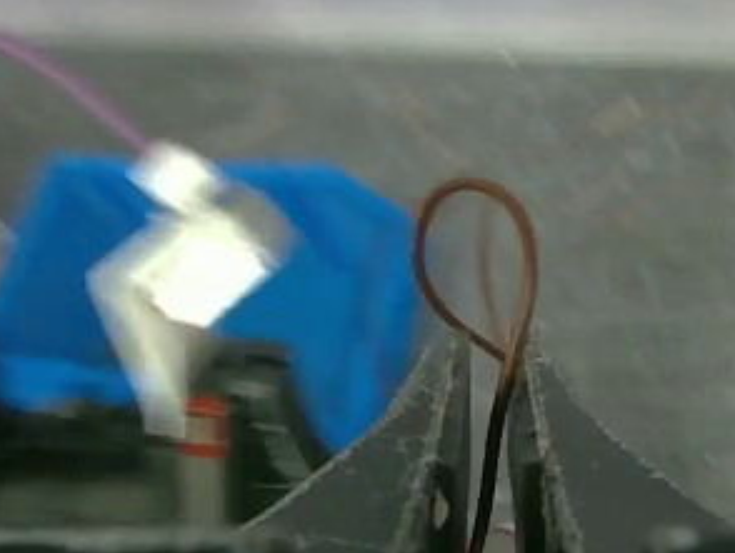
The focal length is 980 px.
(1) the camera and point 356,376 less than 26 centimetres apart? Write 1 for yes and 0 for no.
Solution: 0
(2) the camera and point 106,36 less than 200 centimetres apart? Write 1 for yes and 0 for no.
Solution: 1
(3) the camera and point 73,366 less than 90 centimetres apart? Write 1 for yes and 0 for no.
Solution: 1
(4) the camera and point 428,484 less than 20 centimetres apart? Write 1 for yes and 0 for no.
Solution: 1
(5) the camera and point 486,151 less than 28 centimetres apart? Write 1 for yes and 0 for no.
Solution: 0
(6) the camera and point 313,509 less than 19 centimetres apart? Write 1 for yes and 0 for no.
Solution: 1
